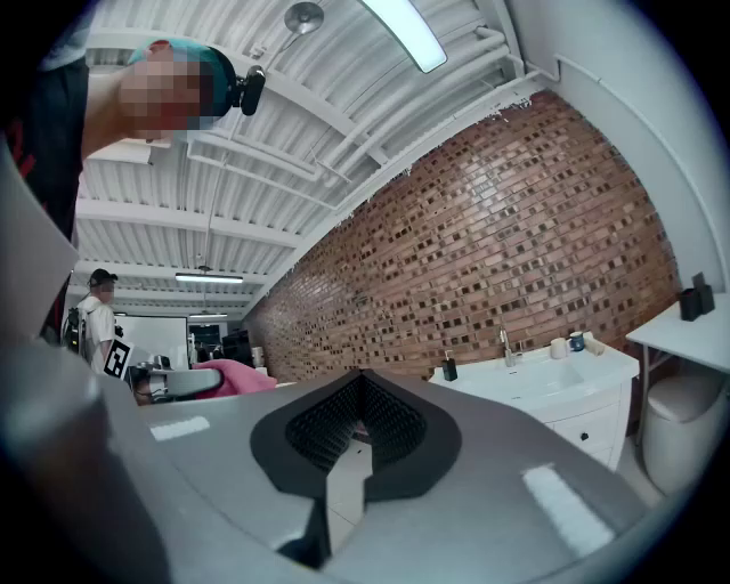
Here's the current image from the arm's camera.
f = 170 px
Depth comparison between the tap seen at [507, 350] and the dispenser seen at [448, 368]: which is farther?
dispenser
I wonder if pixel [341, 264] is further away from the camera than pixel [403, 358].
yes
Report the depth value at pixel [460, 201]. Answer in feet. Number only.
3.4
